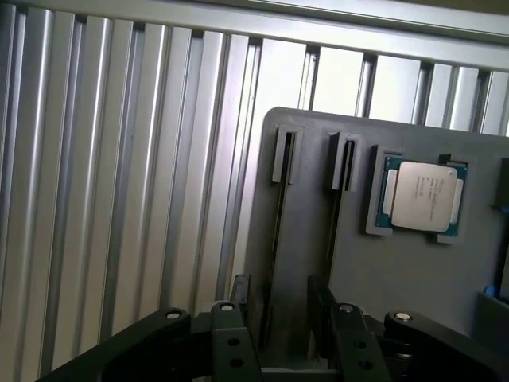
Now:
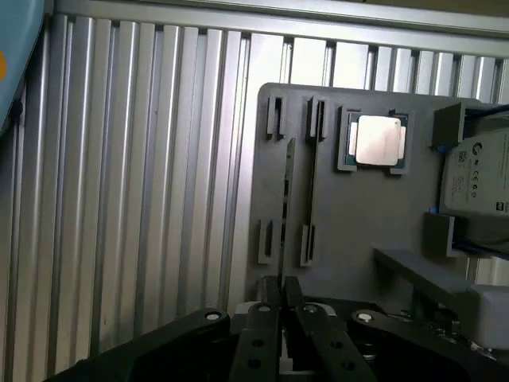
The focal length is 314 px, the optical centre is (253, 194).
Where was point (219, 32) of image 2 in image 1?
[220, 35]
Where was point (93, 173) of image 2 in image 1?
[47, 212]
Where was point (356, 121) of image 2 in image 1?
[396, 168]
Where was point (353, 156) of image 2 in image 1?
[388, 216]
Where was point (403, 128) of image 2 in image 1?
[460, 182]
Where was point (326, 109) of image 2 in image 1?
[356, 152]
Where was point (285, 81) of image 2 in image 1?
[305, 104]
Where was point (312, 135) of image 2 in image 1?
[334, 187]
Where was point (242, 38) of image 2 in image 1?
[250, 44]
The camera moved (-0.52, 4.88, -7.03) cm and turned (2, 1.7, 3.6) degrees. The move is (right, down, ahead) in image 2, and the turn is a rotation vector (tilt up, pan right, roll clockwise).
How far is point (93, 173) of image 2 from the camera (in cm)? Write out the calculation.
Same point in image 1: (47, 212)
Lens distortion: small
Without the rotation = (47, 212) rotated by (-2, -1.7, -3.6) degrees = (35, 237)
Parallax in y = 237 - 173 = 64 px
Pixels from centre = 237 - 194 = 43 px
Depth = (focal length * move down - pixels from centre * move ahead) / parallax = (314 * 4.88 - 43 * (-7.03)) / 64 = (1532.32 - (-302.29)) / 64 = 1834.61 / 64 = 28.7 cm
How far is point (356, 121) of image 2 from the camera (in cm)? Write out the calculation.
Same point in image 1: (396, 168)
Lens distortion: small
Without the rotation = (396, 168) rotated by (-2, -1.7, -3.6) degrees = (383, 171)
Parallax in y = 171 - 121 = 50 px
Pixels from centre = 171 - 194 = -23 px
Depth = (focal length * move down - pixels from centre * move ahead) / parallax = (314 * 4.88 - (-23) * (-7.03)) / 50 = (1532.32 - 161.69) / 50 = 1370.63 / 50 = 27.4 cm
